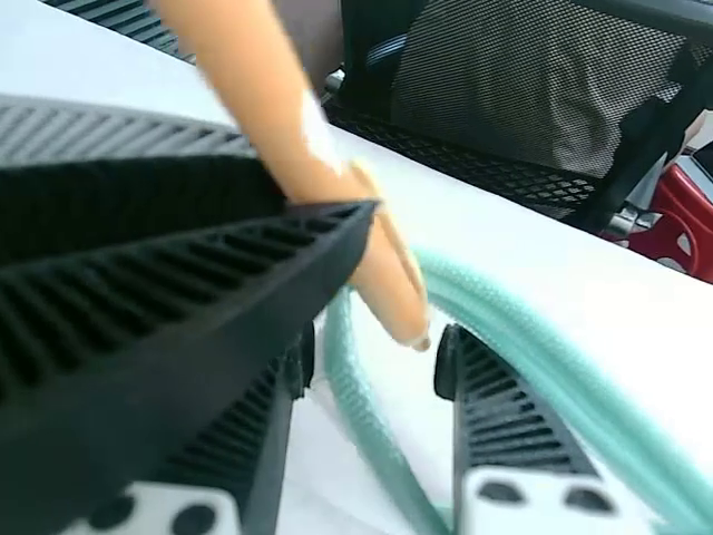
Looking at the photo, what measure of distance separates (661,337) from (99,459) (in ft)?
1.377

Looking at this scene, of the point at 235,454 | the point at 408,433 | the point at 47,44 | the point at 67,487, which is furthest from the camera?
the point at 47,44

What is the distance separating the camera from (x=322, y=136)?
98 millimetres

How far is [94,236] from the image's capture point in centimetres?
10.0

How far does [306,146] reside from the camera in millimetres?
95

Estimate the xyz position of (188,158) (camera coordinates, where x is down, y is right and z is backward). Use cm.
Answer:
(-2.2, -3.7, -10.4)

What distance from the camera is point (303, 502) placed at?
27.1cm

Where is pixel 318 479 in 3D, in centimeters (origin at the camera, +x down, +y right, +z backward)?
(11.7, -2.8, -27.8)

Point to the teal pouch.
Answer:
(362,401)

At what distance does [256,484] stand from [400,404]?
0.232 m

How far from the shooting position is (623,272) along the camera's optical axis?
42.7 cm

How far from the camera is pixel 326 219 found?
0.307 feet

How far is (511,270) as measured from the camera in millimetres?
405

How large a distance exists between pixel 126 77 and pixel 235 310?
46.5 cm

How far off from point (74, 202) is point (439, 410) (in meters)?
0.257

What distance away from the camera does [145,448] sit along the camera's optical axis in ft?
0.222

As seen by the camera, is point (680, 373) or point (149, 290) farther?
point (680, 373)

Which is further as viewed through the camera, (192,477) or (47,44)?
(47,44)
